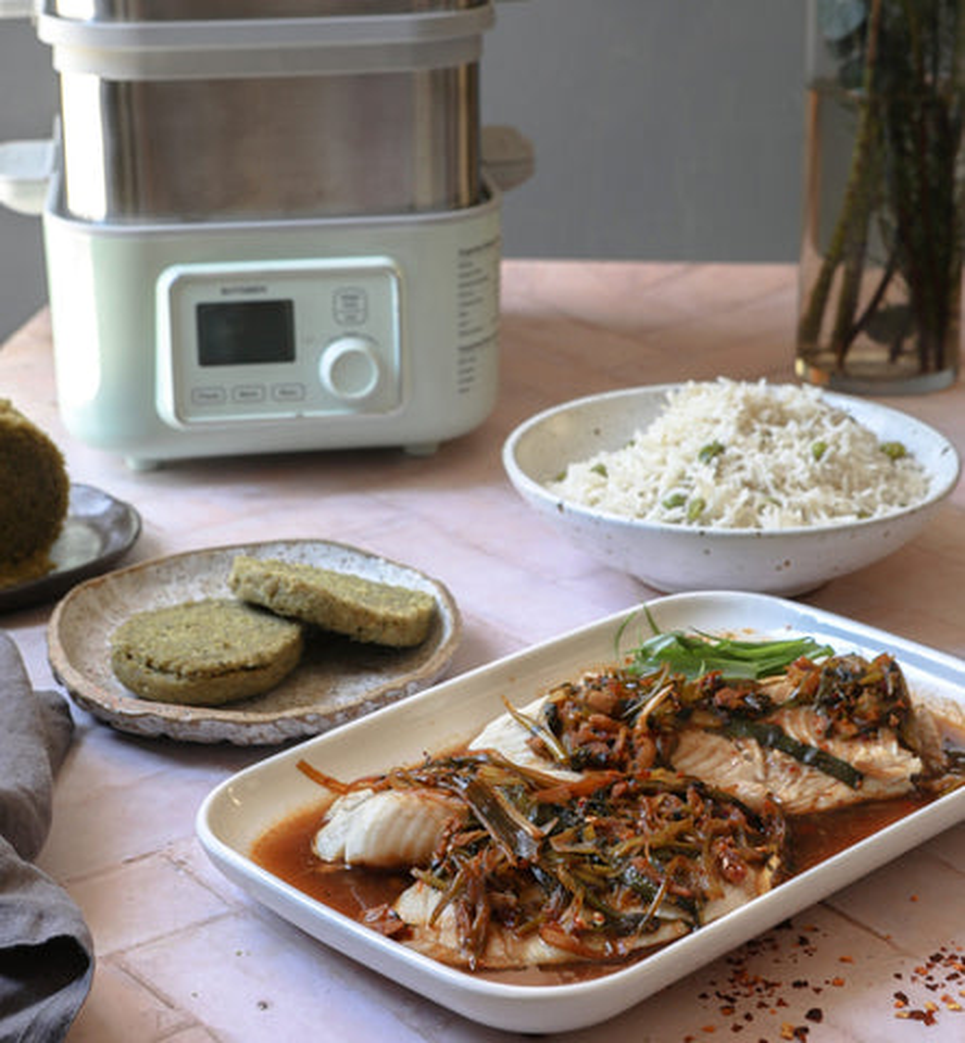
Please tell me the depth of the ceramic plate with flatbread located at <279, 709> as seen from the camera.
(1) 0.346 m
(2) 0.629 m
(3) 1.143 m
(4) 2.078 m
(3) 1.143 m
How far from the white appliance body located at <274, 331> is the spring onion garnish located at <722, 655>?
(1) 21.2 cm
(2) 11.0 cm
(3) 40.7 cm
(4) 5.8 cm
(3) 40.7 cm
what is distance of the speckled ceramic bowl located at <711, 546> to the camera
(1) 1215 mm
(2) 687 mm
(1) 1215 mm
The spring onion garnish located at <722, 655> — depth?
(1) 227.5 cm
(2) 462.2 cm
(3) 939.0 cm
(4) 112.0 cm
(4) 112.0 cm
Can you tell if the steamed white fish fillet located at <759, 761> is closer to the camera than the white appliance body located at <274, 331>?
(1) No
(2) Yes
(2) Yes
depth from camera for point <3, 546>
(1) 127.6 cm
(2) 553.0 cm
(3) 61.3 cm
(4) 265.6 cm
(1) 127.6 cm
